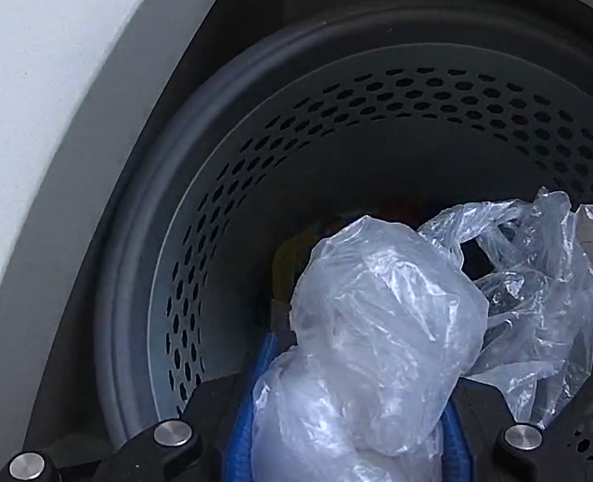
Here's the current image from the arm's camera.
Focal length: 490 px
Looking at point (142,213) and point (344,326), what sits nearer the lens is point (344,326).
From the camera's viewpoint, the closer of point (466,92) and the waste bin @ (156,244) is the waste bin @ (156,244).
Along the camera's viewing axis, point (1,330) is 9.1 centimetres out.
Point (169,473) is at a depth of 7.3 centimetres.
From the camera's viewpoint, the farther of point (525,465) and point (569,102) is point (569,102).
